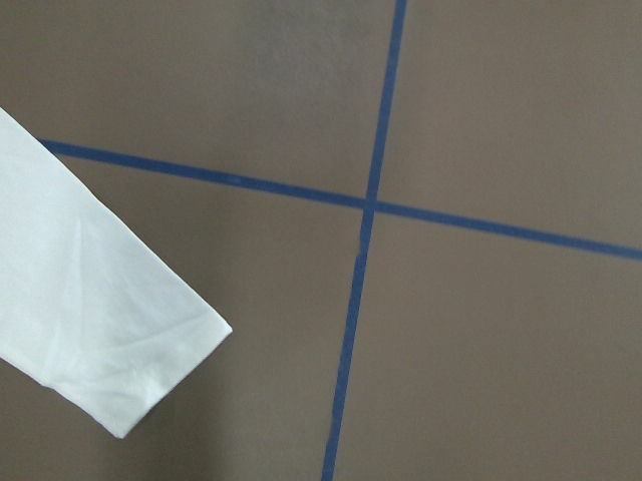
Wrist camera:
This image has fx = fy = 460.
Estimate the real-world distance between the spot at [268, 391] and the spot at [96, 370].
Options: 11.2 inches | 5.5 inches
5.5 inches
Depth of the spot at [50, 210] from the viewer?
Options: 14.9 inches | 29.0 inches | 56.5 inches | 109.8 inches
14.9 inches
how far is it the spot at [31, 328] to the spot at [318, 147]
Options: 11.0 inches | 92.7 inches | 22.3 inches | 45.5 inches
11.0 inches
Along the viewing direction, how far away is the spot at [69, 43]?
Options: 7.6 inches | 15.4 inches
15.4 inches
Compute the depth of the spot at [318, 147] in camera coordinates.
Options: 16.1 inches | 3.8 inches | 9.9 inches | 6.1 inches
16.1 inches
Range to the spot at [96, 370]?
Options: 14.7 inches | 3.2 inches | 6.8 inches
14.7 inches
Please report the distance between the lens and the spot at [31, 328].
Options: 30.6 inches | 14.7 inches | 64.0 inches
14.7 inches
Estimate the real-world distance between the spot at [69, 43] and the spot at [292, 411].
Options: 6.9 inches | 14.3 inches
14.3 inches
